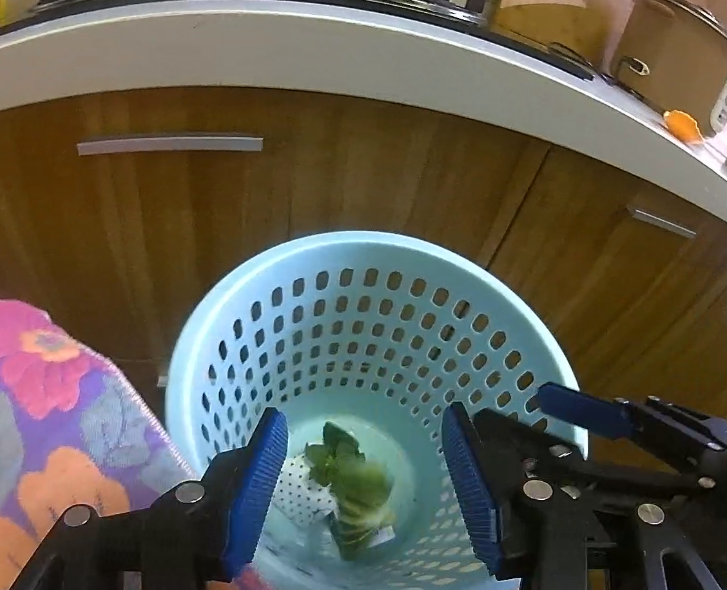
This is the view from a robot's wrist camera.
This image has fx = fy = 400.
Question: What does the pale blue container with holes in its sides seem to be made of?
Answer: Plastic

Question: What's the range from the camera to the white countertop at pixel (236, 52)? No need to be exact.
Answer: 8 inches.

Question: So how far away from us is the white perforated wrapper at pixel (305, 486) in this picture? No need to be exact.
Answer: 14 inches.

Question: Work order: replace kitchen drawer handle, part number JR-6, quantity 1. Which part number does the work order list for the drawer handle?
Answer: The work order lists part number JR-6.

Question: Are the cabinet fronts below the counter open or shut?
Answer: Shut

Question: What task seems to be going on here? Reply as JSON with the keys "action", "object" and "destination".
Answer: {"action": "discard", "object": "leafy green scrap", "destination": "pale blue bin"}

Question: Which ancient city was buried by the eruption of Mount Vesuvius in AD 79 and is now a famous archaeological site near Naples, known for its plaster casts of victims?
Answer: Pompeii

